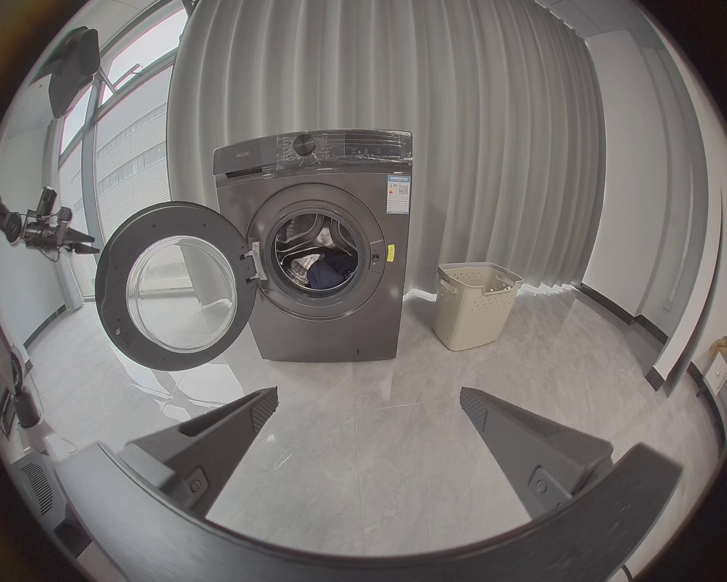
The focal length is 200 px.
Q: The point at x=479, y=218 nearer to the lens than the drum at pixel x=326, y=272?
A) No
B) Yes
A: A)
Q: Between the point at x=520, y=286 and the point at x=363, y=428, which is further from where the shot was taken?
A) the point at x=520, y=286
B) the point at x=363, y=428
A: A)
Q: How do the point at x=309, y=388 and the point at x=523, y=225 compare, which is closer to the camera?
A) the point at x=309, y=388
B) the point at x=523, y=225
A: A)
Q: The point at x=531, y=221 is how far from the camera?
A) 58.2 centimetres
B) 112.2 centimetres
C) 30.1 centimetres
A: B)
